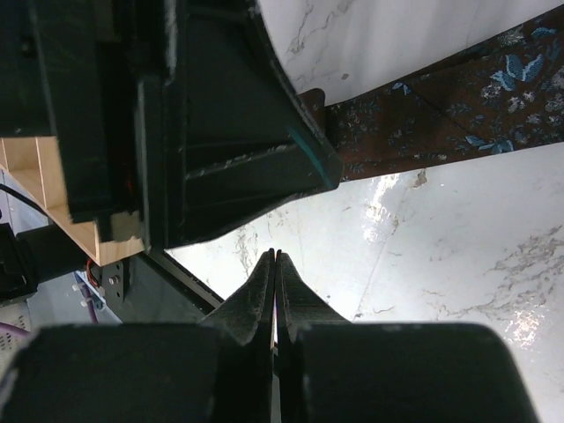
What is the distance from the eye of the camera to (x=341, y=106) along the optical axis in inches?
6.53

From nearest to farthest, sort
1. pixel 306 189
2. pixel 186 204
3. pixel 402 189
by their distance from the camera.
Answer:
pixel 186 204, pixel 306 189, pixel 402 189

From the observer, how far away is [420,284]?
0.176 meters

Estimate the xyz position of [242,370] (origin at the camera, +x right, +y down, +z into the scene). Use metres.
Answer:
(-0.005, 0.022, 0.047)

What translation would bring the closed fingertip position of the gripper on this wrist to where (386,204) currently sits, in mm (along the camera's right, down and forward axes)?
(56, -25, 28)

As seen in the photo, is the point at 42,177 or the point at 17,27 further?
the point at 42,177

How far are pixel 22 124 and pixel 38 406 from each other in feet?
0.261

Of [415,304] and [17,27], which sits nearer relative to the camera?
[17,27]

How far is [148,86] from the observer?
0.073 meters

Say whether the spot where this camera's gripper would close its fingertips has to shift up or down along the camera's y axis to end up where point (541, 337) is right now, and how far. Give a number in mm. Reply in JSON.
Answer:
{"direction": "down", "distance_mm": 34}

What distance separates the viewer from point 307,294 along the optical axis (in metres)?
0.097

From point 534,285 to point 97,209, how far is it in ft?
0.549

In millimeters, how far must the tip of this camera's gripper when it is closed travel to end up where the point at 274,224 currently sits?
81

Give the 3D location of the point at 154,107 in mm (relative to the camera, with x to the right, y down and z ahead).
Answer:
(-28, -23, 76)

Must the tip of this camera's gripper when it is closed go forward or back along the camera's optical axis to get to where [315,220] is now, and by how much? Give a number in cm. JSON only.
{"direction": "forward", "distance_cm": 5.9}

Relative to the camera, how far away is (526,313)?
0.488ft

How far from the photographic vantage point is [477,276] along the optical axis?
158 mm

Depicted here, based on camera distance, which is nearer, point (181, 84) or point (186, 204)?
point (181, 84)

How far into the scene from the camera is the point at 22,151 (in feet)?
1.348

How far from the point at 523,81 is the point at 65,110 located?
0.141m

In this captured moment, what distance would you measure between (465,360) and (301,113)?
0.095 m

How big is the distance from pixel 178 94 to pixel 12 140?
0.436 meters

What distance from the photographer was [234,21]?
3.31 inches

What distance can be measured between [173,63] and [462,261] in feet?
0.490

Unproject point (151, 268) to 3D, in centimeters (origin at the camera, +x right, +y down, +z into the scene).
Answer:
(-13.1, 5.7, 34.8)

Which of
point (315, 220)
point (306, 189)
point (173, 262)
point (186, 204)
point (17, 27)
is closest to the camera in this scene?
point (17, 27)

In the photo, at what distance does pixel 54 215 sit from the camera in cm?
35.9
